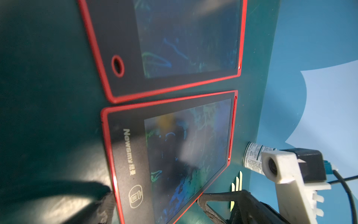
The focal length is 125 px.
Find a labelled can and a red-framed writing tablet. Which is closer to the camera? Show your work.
Labelled can: at (252, 157), depth ≈ 32.0 cm
Red-framed writing tablet: at (170, 155), depth ≈ 13.1 cm
Compare the depths: 13.1 < 32.0
Closer to the camera: red-framed writing tablet
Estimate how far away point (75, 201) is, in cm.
7.8
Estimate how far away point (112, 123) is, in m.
0.084
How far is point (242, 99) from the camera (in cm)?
25.7
